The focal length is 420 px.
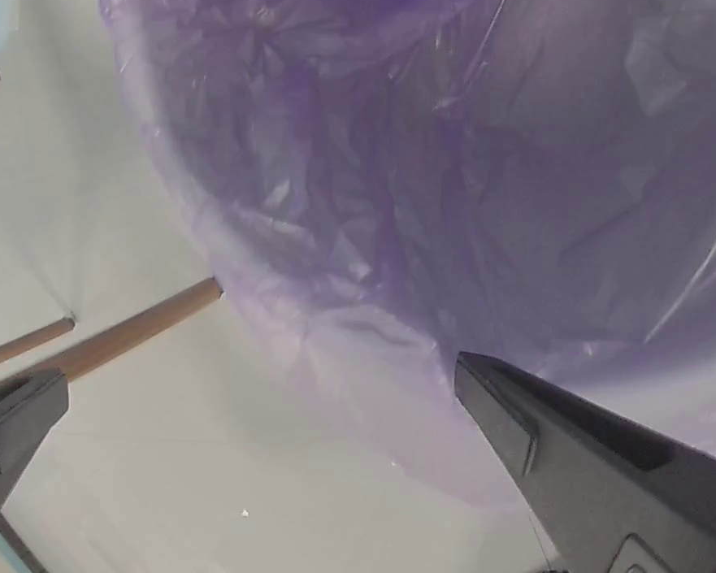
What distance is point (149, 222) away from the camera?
0.463 m

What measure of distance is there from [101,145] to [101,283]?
22.1cm

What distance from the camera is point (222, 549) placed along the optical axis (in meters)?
0.757

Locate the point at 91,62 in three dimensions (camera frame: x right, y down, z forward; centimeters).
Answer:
(-31.5, -25.6, 38.2)

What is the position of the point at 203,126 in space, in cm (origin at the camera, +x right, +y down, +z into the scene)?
(-4.6, -4.7, 11.4)

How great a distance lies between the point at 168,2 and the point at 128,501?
1.051 metres

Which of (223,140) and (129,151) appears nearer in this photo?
(223,140)

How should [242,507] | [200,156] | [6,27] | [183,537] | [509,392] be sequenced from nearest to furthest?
[509,392], [200,156], [6,27], [242,507], [183,537]

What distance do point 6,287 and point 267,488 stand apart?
2.157 ft

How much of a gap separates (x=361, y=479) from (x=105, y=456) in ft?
1.952

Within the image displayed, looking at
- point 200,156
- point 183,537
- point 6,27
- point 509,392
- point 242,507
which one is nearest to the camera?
point 509,392

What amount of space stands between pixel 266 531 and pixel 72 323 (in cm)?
47.0

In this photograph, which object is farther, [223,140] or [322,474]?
[322,474]

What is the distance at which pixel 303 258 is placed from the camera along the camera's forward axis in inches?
4.97

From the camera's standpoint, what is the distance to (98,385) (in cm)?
67.5

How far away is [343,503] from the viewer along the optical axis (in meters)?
0.561

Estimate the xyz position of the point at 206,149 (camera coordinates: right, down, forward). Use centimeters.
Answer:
(-4.5, -4.0, 11.5)

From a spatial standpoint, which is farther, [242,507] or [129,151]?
[242,507]

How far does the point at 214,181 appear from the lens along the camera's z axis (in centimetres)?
11.6

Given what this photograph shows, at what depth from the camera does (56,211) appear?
526mm

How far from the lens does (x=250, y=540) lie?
2.287ft

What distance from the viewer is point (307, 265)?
4.98 inches

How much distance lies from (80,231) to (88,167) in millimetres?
111
